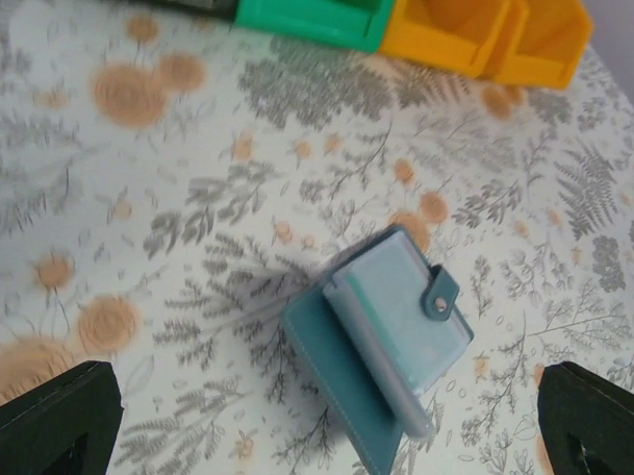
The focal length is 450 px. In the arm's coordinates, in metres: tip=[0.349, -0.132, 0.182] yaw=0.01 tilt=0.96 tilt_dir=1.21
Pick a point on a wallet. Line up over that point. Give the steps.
Wallet: at (354, 305)
Where the gripper would land: (179, 413)
Offset right in the image ≈ 0.080 m
Offset up in the image ≈ 0.055 m
Image right, in the arm's axes = (cos(yaw), sin(yaw)) = (cos(0.01), sin(0.01)) = (1.000, 0.010)
Image up, in the arm's axes = (-sin(yaw), cos(yaw)) = (-0.010, 1.000)
Move = offset right × image right + offset up × image up = 0.080 × (1.000, 0.010) + 0.055 × (-0.010, 1.000) = (0.079, 0.056) m
New position = tip + move = (0.349, -0.132) + (0.079, 0.056) = (0.428, -0.076) m
Distance to move = √(0.079² + 0.056²) = 0.097 m
Lined up before the move (within 0.02 m)? 0.097 ≥ 0.02, so no
